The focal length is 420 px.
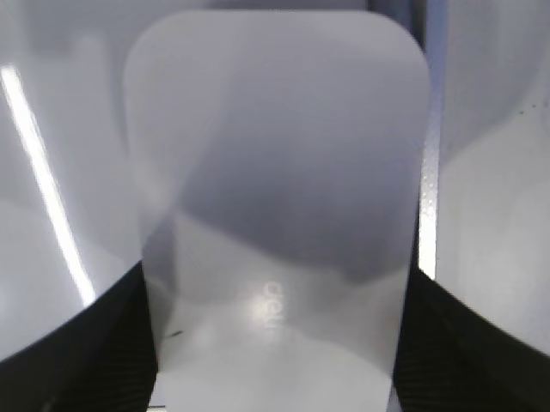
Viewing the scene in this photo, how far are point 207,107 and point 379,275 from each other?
5.3 cm

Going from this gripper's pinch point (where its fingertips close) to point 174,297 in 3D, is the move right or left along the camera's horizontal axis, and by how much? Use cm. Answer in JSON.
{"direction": "left", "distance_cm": 2.3}

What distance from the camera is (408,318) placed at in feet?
0.309

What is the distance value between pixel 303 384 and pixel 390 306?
0.099 feet

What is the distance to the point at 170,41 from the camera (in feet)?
0.266

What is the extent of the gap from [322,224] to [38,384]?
5.8 cm

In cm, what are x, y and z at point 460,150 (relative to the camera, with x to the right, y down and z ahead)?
(5.7, -1.2, 13.2)

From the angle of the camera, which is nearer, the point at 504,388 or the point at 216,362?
the point at 504,388

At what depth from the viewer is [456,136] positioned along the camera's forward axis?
5.11 inches

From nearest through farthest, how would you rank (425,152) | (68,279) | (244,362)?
(244,362)
(425,152)
(68,279)

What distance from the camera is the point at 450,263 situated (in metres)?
0.149

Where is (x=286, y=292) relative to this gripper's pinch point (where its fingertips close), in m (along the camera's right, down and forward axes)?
(0.003, -0.002, -0.024)

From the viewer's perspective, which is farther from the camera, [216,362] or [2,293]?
[2,293]

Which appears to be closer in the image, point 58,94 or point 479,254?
point 58,94

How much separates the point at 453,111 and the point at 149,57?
8.9cm

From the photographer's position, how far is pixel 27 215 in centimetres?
14.1

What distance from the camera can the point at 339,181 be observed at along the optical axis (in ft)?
0.291

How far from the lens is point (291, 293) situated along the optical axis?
97 mm

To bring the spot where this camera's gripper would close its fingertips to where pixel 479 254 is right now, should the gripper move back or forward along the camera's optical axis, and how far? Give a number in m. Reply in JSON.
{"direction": "forward", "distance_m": 0.026}

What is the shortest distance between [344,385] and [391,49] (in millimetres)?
81

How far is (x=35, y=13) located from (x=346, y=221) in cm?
10.0

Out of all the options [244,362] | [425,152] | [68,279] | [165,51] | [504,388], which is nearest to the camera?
[504,388]

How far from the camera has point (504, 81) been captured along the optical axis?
123mm

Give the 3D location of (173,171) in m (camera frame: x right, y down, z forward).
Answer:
(-0.022, -0.004, 0.088)

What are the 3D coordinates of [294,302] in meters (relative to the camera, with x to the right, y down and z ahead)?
(0.004, 0.026, 0.098)

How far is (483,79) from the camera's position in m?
0.123

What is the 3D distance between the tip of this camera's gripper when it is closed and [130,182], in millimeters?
55
